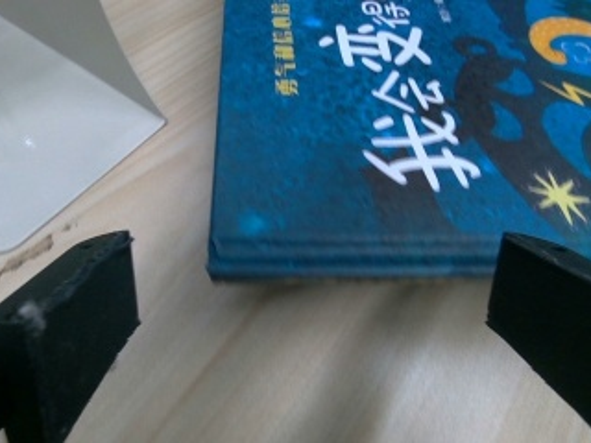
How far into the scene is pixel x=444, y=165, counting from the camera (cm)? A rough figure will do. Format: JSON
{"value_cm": 12}
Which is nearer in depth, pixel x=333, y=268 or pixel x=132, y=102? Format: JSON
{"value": "pixel x=333, y=268"}
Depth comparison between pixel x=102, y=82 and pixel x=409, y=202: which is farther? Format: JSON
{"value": "pixel x=102, y=82"}
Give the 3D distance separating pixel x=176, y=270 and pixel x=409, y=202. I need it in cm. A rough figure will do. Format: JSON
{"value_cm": 8}
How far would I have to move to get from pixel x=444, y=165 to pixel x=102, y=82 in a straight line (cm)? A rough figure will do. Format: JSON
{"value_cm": 15}
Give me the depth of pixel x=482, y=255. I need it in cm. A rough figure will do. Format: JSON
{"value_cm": 10}
